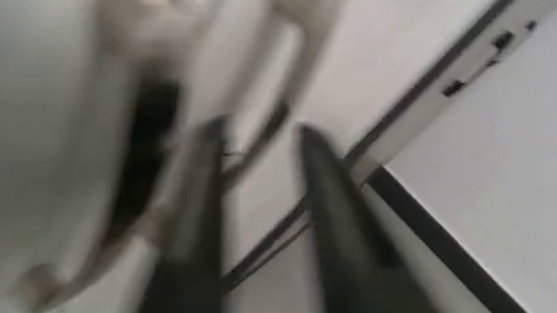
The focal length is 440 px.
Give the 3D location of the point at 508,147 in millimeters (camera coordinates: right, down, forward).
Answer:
(470, -20, 963)

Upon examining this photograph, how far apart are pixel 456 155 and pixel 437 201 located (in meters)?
0.130

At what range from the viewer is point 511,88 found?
91.6 centimetres

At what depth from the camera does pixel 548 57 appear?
865 mm

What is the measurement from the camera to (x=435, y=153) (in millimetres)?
1046

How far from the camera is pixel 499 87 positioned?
0.926 metres

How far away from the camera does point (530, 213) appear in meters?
0.997

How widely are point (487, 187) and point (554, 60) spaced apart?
295 mm

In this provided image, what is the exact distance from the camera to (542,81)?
884mm

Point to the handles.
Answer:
(292,53)

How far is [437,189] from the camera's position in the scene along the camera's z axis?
1.080 metres

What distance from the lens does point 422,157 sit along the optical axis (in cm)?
106.8

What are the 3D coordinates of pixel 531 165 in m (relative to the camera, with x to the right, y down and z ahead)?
(0.511, 0.019, 0.956)
